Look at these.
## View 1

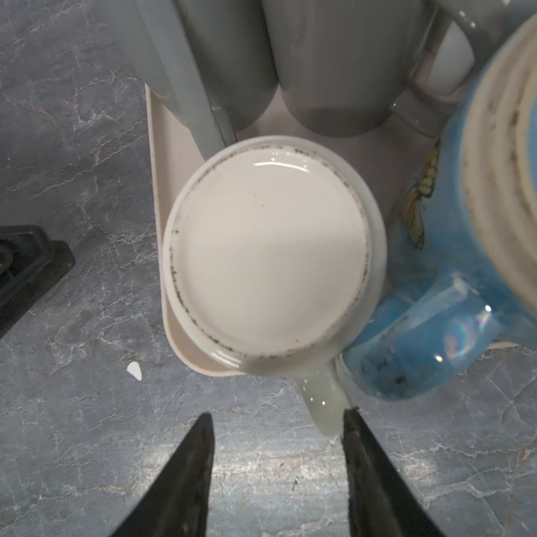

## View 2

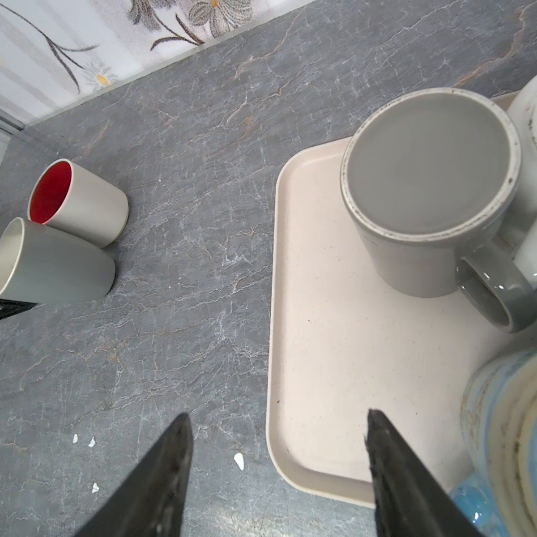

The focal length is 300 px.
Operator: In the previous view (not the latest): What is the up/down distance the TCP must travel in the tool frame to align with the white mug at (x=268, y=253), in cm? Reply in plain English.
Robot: Target offset 4.1 centimetres up.
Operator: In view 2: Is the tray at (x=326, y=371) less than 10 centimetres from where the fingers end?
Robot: no
